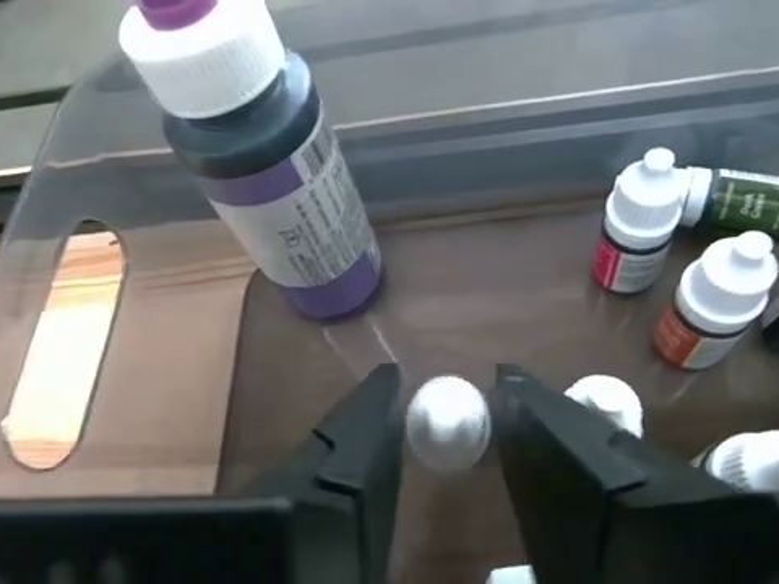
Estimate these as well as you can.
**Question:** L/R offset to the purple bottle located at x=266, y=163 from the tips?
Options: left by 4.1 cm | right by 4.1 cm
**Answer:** left by 4.1 cm

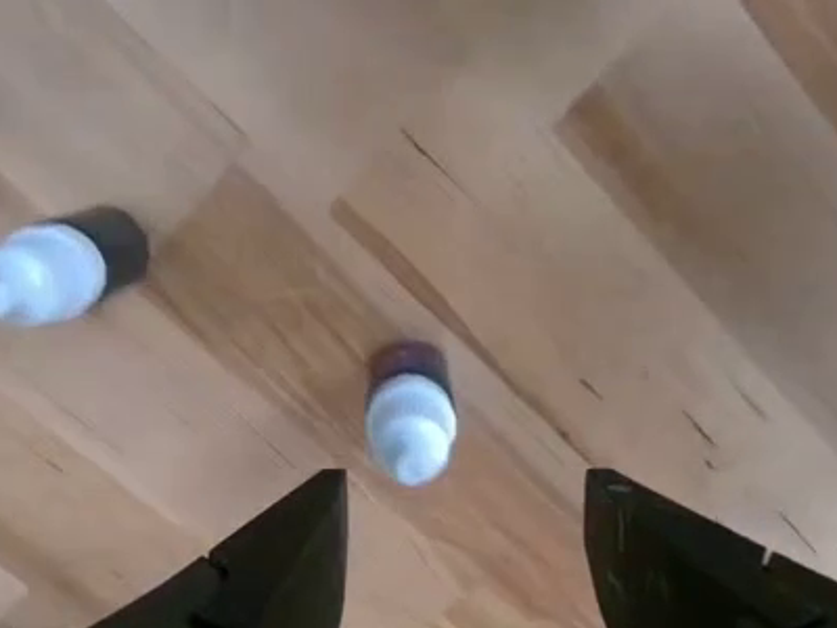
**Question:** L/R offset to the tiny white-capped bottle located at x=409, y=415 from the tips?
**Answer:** left by 1.0 cm

